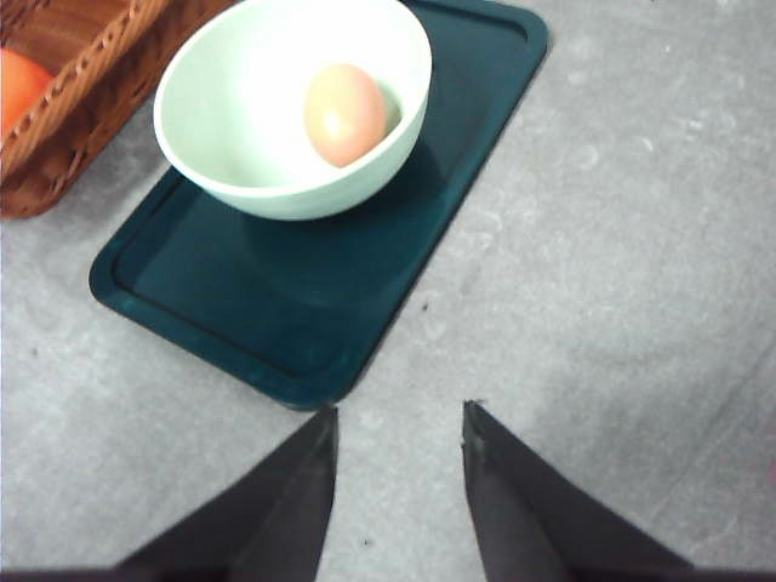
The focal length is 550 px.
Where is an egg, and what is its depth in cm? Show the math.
Location: (343, 100)
Endpoints: (307, 130), (381, 93)
Apparent size = √((381 - 307)² + (130 - 93)²) = 83 px
Physical size ≈ 4.2 cm
Depth = focal length × physical size / apparent size = 550 × 4.2 / 83 = 27.8 cm
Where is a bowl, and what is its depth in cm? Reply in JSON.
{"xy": [233, 87], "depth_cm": 29.6}
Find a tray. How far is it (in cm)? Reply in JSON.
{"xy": [284, 303], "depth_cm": 27.3}
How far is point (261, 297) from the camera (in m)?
0.276
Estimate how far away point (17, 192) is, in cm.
29.4
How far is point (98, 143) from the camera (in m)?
0.333
